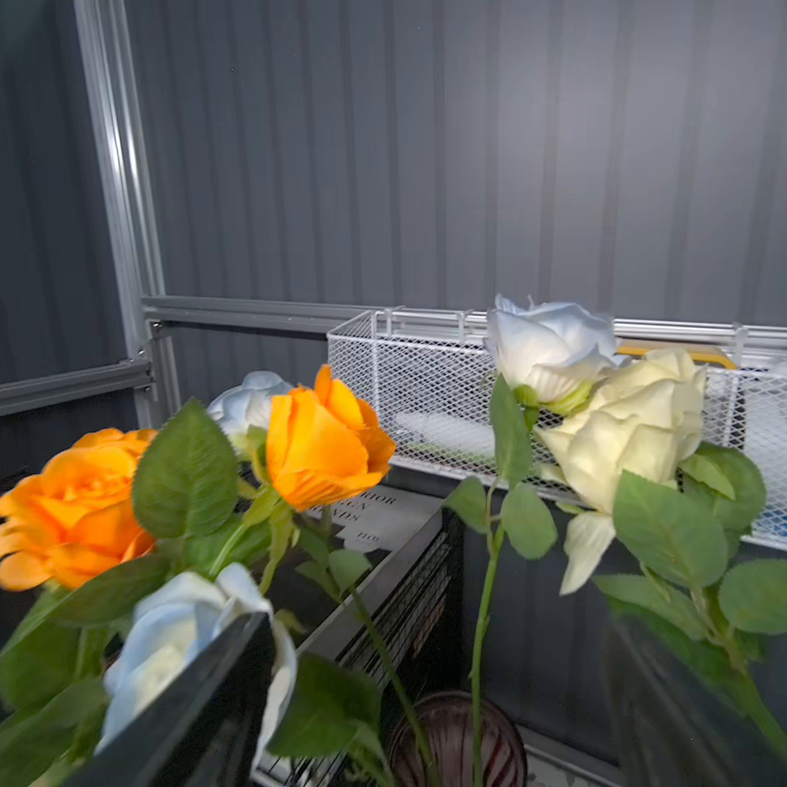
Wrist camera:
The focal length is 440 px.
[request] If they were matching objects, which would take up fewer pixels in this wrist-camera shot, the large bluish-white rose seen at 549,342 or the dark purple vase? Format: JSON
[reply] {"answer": "the dark purple vase"}
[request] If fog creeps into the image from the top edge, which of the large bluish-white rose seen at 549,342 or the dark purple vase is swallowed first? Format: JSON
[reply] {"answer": "the large bluish-white rose"}
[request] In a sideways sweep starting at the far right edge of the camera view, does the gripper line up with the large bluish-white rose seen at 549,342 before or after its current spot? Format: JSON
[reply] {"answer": "before"}
